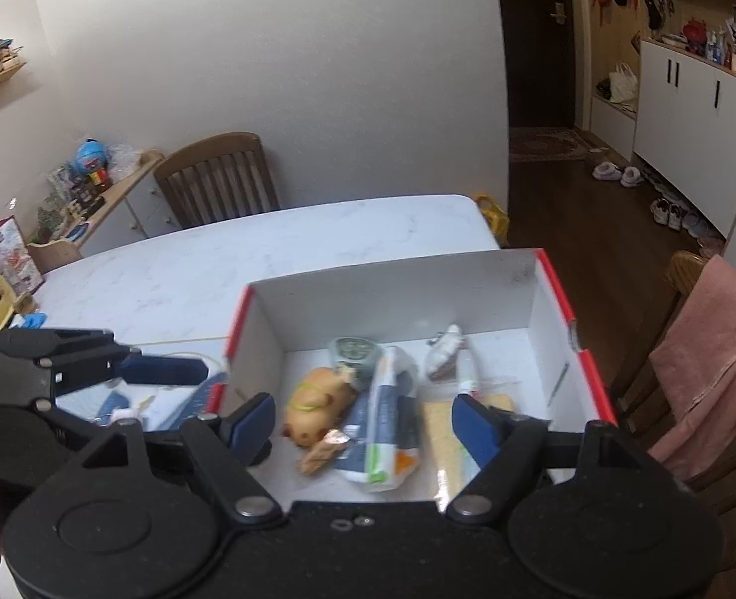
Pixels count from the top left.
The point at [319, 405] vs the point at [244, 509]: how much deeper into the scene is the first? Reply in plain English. Along the optical axis, the point at [319, 405] is offset behind the point at [244, 509] by 25.9 centimeters.
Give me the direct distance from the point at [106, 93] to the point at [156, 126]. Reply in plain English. Straight-line distance, the point at [106, 93] to the point at [156, 126]: 28.5 centimeters.
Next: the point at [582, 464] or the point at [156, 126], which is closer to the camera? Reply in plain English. When the point at [582, 464] and the point at [156, 126] are compared by distance to the camera, the closer is the point at [582, 464].
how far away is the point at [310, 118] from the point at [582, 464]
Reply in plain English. The distance separating the point at [582, 464] and the point at [310, 118] is roughly 131.2 centimeters.
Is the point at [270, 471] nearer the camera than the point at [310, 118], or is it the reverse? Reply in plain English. Of the point at [270, 471] and the point at [310, 118], the lower depth value goes to the point at [270, 471].
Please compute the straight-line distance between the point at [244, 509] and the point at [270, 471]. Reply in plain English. From the point at [244, 509] to the point at [270, 471] it is 29.8 centimeters.
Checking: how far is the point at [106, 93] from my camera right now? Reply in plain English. The z-distance from the camera to the point at [106, 93] is 99.2 centimeters.
